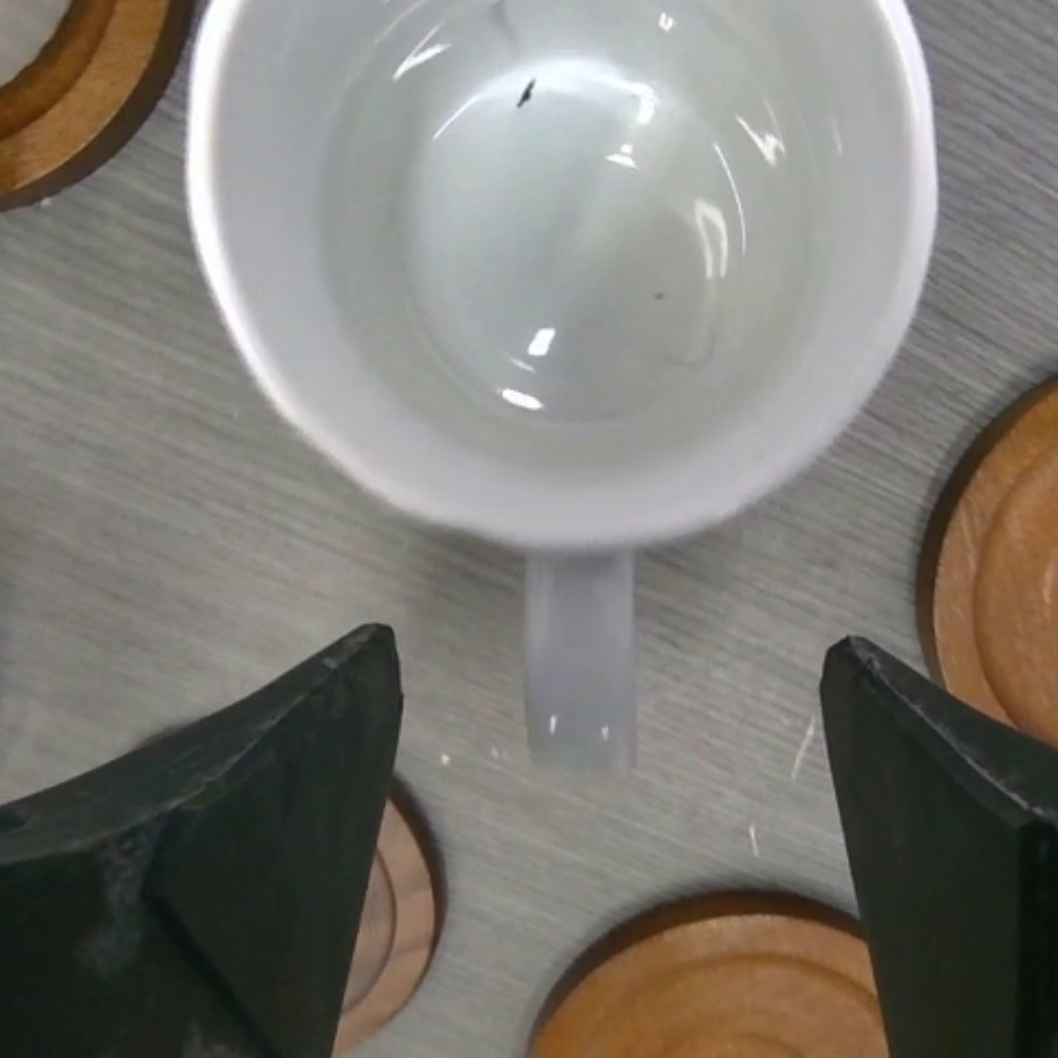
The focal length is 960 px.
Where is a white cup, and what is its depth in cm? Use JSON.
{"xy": [560, 245], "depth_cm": 19.7}
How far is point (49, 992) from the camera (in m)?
0.061
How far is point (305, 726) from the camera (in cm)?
10.8
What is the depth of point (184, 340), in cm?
20.3
